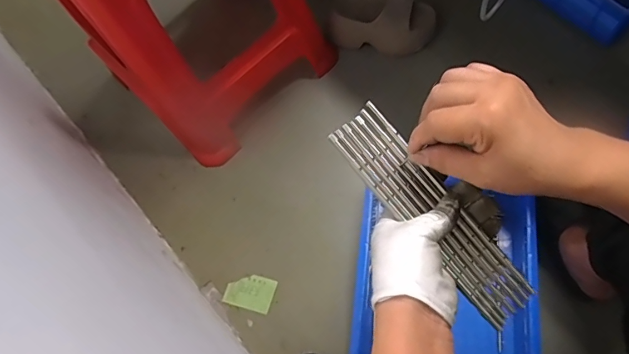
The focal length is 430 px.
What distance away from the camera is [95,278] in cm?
57.4

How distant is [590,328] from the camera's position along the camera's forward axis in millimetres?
697

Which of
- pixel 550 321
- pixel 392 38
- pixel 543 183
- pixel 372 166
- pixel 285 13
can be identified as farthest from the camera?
pixel 392 38

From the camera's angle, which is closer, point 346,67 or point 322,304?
point 322,304

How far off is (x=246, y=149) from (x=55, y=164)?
1.112 feet

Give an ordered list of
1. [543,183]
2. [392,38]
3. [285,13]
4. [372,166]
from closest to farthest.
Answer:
[543,183] → [372,166] → [285,13] → [392,38]

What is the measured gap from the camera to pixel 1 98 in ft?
2.597

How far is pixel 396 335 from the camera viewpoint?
0.290 metres

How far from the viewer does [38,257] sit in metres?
0.501

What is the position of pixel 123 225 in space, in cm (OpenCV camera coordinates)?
(-32.4, 8.6, 81.0)

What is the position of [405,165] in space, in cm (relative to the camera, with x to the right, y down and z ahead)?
(7.8, -1.0, 36.4)

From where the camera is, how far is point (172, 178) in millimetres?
975

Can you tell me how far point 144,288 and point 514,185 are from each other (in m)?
0.554

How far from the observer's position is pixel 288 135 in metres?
0.959

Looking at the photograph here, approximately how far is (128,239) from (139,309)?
0.660ft

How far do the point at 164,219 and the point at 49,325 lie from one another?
1.747 feet

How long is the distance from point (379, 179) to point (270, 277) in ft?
1.836

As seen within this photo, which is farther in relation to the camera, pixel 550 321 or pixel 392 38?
pixel 392 38

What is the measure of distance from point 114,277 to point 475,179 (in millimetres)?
506

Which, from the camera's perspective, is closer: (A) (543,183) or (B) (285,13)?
(A) (543,183)

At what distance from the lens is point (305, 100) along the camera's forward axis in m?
0.972

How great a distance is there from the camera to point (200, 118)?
841 mm

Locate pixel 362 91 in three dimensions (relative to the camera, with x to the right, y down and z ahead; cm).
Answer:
(10.8, -18.6, 95.3)
